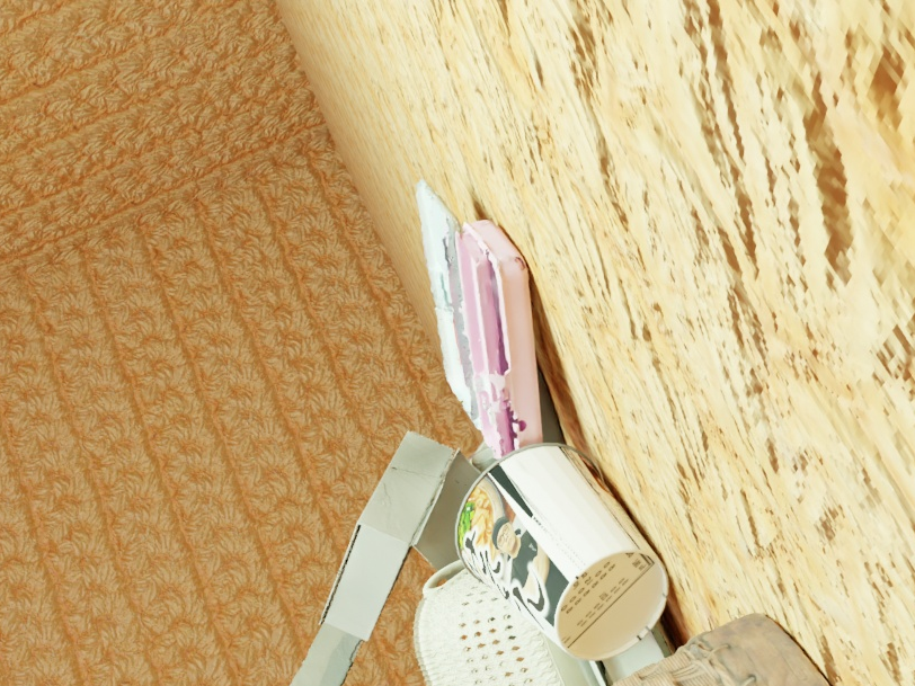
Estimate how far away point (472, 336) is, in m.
0.75
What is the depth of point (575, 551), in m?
0.66
